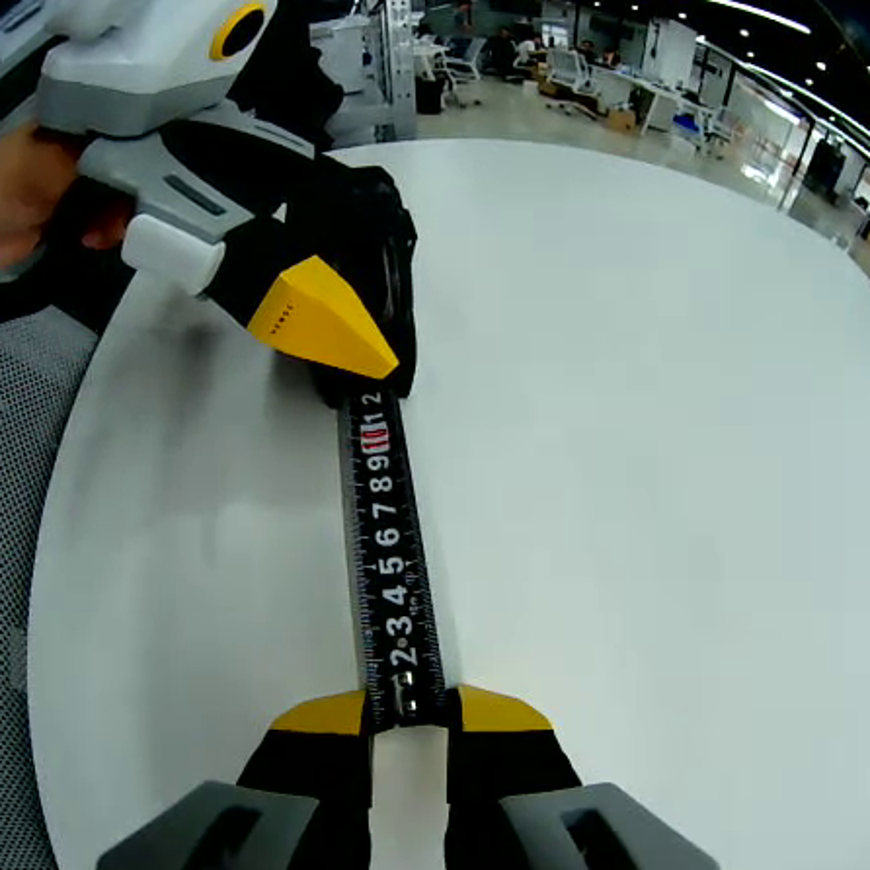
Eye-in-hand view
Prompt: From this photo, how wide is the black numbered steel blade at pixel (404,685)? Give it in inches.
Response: 0.9 inches.

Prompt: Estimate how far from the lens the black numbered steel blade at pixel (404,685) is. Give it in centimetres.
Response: 10.6 centimetres.

